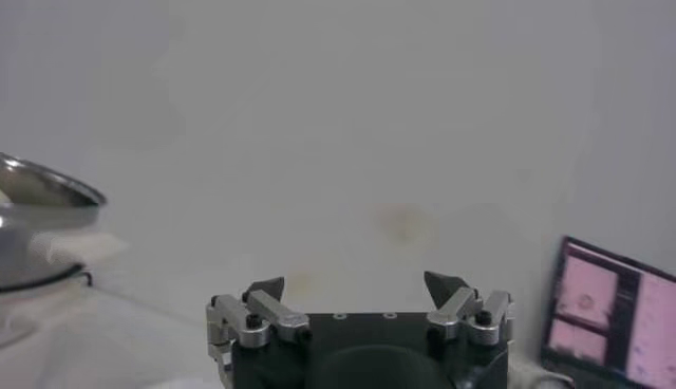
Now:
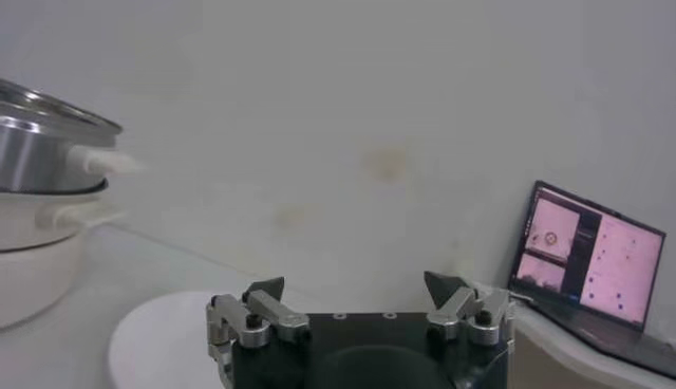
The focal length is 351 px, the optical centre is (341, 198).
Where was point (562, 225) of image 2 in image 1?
[598, 286]
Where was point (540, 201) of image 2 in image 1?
[570, 259]
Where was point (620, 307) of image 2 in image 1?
[673, 381]
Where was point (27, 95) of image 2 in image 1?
[9, 163]
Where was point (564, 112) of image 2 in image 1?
[589, 162]
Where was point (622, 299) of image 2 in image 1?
[675, 373]
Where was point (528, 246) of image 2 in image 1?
[559, 311]
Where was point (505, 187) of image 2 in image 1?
[529, 244]
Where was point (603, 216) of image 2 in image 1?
[644, 274]
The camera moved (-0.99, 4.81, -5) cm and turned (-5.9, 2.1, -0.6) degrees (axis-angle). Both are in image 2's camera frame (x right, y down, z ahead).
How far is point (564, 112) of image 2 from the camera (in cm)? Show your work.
Match in image 1: (589, 162)
Lens distortion: small
Corrected for the turn = (589, 162) rotated by (5.9, -2.1, 0.6) degrees = (574, 129)
Shift in y = 129 − 112 = 17 px
Pixels from centre = 129 − 198 = -69 px
Depth = (focal length × move down − pixels from centre × move ahead) ÷ shift = (351 × 4.81 − (-69) × (-5)) ÷ 17 = (1688.31 − 345) ÷ 17 = 1343.31 ÷ 17 = 79.0 cm
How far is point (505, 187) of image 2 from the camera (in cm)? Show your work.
Match in image 1: (529, 244)
Lens distortion: small
Corrected for the turn = (529, 244) rotated by (5.9, -2.1, 0.6) degrees = (511, 209)
Shift in y = 209 − 187 = 22 px
Pixels from centre = 209 − 198 = 11 px
Depth = (focal length × move down − pixels from centre × move ahead) ÷ shift = (351 × 4.81 − 11 × (-5)) ÷ 22 = (1688.31 − (-55)) ÷ 22 = 1743.31 ÷ 22 = 79.2 cm
